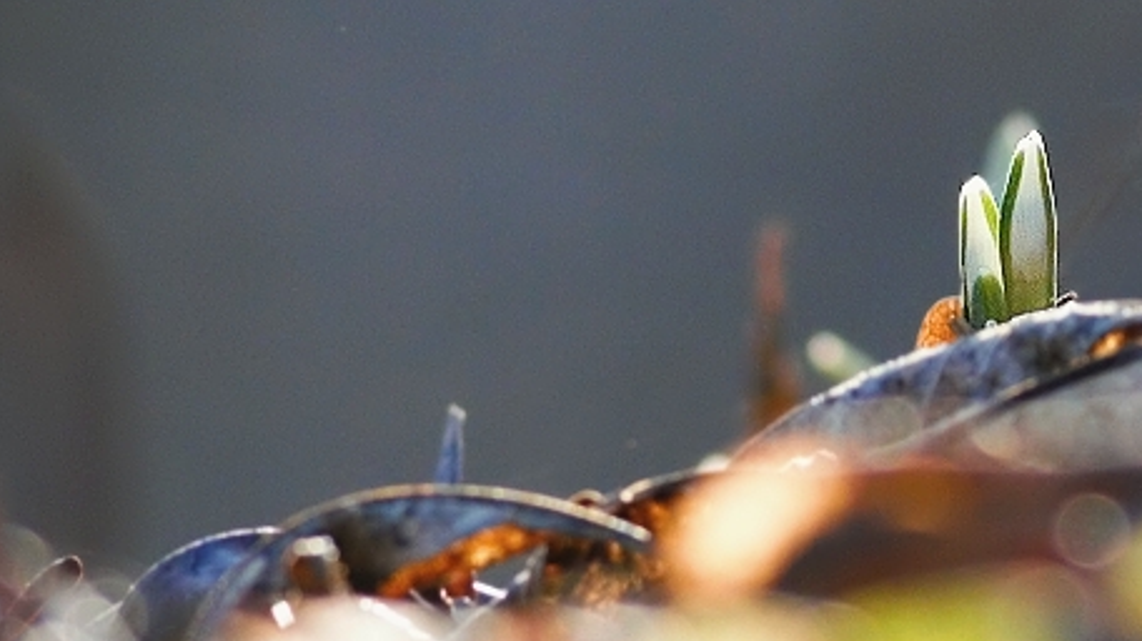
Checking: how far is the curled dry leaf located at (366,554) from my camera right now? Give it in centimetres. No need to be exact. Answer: around 33 cm
